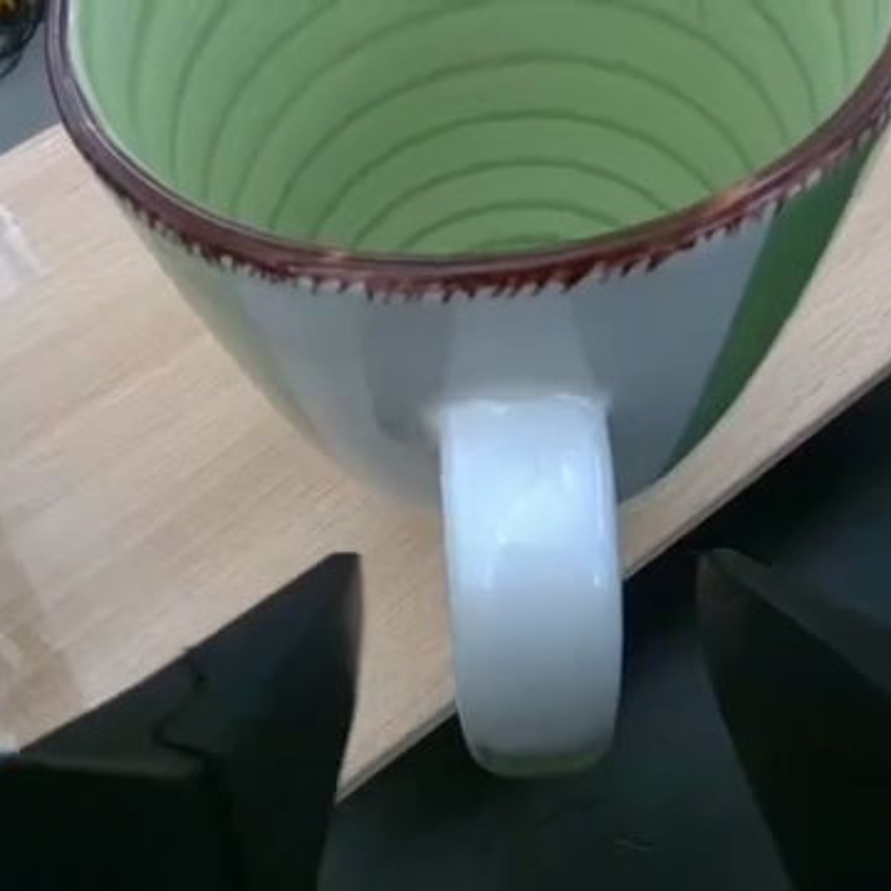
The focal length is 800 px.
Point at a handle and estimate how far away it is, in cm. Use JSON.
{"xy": [523, 446], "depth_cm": 7.3}
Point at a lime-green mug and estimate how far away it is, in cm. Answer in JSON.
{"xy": [486, 201], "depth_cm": 13.2}
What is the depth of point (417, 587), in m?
0.155
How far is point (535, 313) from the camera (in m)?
0.062
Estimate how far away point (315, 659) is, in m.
0.081
